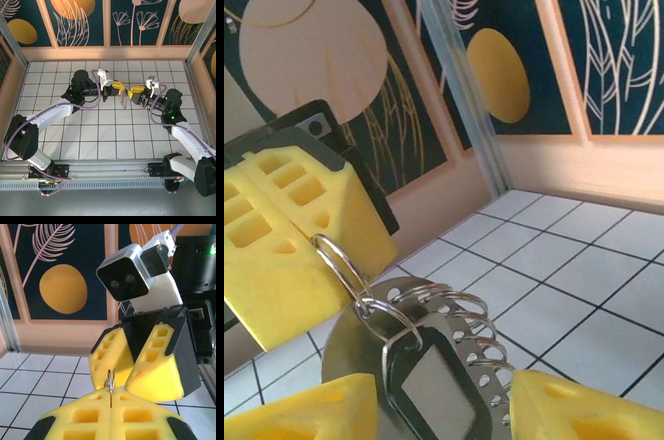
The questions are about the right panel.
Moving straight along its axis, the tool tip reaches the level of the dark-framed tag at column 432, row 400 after 0.011 metres.
